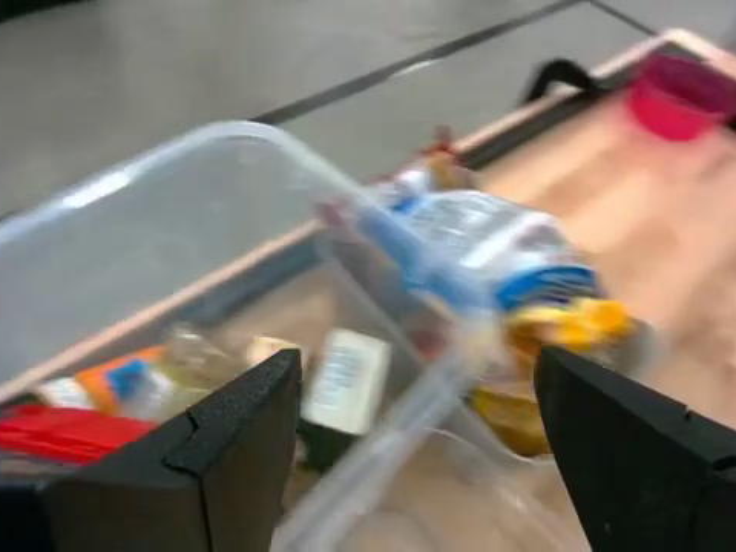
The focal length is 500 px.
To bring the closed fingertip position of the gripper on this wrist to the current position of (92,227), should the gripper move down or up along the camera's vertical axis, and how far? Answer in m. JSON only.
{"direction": "up", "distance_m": 0.043}

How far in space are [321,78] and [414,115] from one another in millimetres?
415

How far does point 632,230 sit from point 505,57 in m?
2.048

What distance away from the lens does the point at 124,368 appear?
0.270 metres

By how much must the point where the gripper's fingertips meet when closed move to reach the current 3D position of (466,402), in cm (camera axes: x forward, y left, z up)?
(15.9, -4.2, -4.9)

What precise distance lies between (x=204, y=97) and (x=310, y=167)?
1820 mm

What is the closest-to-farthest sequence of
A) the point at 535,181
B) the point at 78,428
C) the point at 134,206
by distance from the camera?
the point at 78,428
the point at 134,206
the point at 535,181

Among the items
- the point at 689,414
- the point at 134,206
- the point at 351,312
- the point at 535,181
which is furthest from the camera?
the point at 535,181

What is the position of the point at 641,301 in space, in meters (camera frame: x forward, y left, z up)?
(0.423, -0.236, -0.022)

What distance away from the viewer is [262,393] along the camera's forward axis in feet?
0.267

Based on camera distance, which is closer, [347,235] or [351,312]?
[347,235]

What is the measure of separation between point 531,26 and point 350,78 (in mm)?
1071

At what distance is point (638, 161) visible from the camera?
0.540 meters

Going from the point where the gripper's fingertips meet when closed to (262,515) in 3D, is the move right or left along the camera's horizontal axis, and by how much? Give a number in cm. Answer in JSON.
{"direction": "left", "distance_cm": 2.9}

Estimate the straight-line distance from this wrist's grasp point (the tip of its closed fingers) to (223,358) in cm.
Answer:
15.4

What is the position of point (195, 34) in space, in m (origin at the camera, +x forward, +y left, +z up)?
(2.104, 0.729, 1.021)

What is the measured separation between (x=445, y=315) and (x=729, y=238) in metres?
0.411

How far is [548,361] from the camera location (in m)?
0.099

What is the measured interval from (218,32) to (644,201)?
210.5cm

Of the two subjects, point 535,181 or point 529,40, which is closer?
point 535,181

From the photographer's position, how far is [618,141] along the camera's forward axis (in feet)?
1.827

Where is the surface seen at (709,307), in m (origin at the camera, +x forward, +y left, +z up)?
(0.427, -0.298, -0.028)

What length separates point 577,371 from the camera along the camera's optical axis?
8.9cm

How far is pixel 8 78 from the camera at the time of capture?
5.955 feet

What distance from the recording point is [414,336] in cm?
27.4

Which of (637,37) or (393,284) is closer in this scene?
(393,284)

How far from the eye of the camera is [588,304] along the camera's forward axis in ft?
0.895
